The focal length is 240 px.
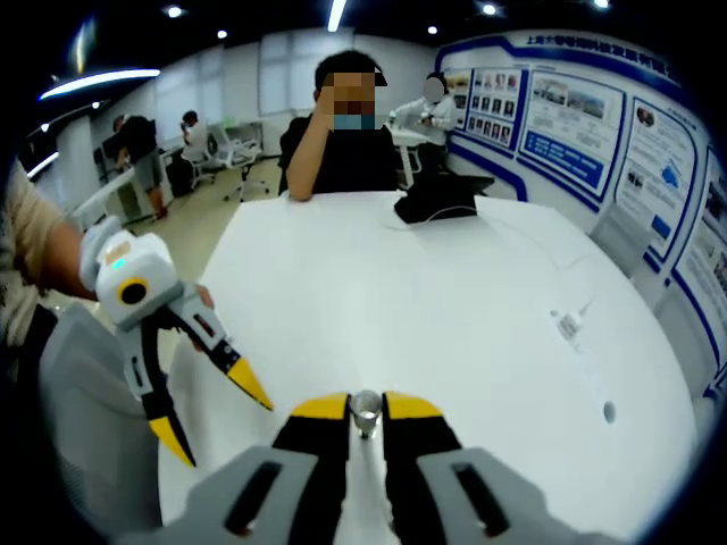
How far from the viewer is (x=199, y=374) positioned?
8.56 inches

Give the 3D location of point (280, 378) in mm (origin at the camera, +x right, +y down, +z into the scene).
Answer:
(-94, 106, 232)

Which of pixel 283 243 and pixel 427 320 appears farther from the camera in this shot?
pixel 283 243

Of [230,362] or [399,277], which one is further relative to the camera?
[399,277]

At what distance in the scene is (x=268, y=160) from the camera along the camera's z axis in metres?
3.803

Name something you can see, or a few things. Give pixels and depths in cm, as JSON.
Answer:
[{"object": "person", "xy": [353, 136], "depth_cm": 62.6}]

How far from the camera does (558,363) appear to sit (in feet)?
0.812

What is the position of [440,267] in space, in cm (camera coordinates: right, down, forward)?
(12.3, -2.3, 39.1)

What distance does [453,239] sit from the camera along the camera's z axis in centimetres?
46.5

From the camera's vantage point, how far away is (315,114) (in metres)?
0.483

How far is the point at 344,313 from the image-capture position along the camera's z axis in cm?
30.7

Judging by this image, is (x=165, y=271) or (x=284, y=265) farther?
(x=284, y=265)

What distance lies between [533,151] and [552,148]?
10.88 inches

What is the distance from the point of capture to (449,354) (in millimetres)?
266

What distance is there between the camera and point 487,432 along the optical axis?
191mm

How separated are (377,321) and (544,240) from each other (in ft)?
1.793

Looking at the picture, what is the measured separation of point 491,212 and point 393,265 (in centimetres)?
41.2

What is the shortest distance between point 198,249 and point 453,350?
7.220ft
